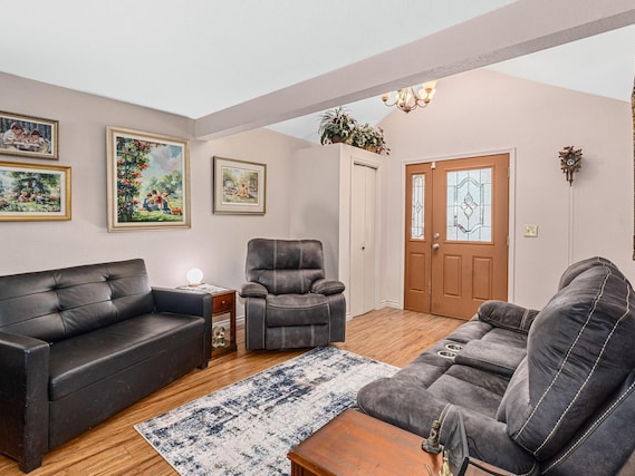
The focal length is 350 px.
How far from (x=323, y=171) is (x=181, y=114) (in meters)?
1.68

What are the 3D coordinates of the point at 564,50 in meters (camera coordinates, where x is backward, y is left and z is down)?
(-2.58, -1.83, -1.39)

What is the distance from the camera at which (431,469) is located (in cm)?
96

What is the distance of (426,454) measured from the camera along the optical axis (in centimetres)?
103

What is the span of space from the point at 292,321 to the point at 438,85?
136 inches

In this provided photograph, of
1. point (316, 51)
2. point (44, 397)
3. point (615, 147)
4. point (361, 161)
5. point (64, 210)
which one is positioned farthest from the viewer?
point (361, 161)

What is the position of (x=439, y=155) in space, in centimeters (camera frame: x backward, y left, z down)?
(-445, -155, -105)

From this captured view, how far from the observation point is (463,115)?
13.9 feet

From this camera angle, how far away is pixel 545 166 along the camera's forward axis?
12.2 ft

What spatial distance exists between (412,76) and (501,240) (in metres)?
2.71

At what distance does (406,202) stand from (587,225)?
201 cm

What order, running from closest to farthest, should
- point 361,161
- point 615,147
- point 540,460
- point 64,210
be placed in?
point 540,460, point 64,210, point 615,147, point 361,161

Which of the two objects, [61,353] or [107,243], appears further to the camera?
[107,243]

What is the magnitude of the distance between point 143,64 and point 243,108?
0.89m

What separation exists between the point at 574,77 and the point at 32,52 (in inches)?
162

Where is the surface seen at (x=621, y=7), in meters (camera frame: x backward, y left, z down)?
(-1.42, -1.24, -0.95)

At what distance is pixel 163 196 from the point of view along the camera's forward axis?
3.41 metres

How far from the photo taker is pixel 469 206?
4294mm

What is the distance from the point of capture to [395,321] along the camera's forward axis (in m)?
4.28

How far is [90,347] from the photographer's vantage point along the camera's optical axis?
216 centimetres

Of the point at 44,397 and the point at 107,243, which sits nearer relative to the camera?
the point at 44,397

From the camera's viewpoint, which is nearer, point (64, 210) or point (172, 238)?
point (64, 210)

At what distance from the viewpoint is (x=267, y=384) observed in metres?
2.62
